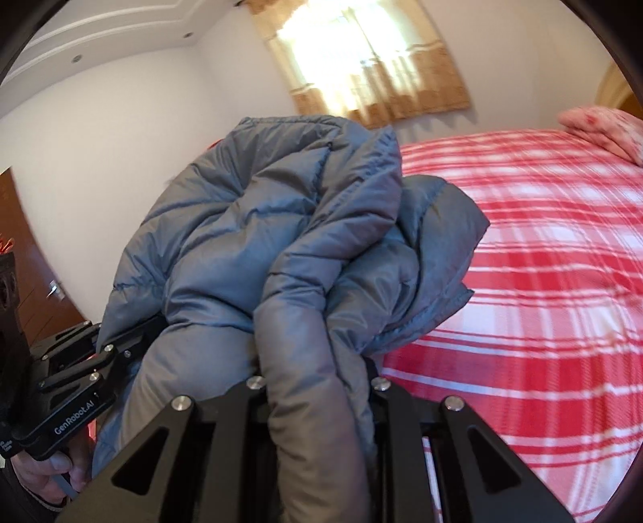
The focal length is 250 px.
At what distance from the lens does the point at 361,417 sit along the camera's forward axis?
0.068m

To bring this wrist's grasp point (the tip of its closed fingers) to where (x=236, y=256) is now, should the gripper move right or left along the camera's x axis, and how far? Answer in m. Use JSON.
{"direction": "left", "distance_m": 0.040}

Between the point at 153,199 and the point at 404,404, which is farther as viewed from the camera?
the point at 153,199

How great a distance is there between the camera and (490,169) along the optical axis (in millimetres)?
470

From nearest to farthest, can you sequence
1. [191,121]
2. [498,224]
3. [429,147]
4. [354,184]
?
[354,184] < [498,224] < [429,147] < [191,121]

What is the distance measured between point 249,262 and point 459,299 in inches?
4.89

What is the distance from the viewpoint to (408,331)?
125 millimetres

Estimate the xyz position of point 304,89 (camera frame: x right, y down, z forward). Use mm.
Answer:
(-88, -1683, 1788)

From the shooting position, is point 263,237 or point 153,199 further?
point 153,199

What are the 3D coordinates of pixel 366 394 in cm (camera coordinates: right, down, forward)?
(1.8, 4.1, 7.5)

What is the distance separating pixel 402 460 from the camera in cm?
4.6

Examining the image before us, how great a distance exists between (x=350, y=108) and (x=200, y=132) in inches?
58.91

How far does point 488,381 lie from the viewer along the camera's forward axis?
0.493 ft

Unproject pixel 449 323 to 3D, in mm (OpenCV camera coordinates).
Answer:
(135, 49, 217)

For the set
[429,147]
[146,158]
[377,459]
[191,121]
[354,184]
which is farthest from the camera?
[191,121]

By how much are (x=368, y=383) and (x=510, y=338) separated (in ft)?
0.601

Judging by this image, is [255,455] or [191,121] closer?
[255,455]

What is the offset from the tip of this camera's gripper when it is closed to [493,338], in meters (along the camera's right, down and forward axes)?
(0.163, 0.022, 0.048)

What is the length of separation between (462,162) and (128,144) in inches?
92.10

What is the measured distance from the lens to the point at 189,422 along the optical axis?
6.0 cm

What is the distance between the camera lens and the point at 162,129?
5.560ft

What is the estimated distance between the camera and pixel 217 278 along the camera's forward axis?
0.120m

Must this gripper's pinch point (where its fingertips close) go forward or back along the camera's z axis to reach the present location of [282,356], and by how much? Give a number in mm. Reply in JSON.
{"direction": "back", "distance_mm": 51}

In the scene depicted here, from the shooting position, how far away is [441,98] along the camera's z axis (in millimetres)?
1365

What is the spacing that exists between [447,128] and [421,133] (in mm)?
239

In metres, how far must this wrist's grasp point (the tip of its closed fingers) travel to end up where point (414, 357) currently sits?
0.126

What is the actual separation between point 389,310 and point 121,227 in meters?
2.132
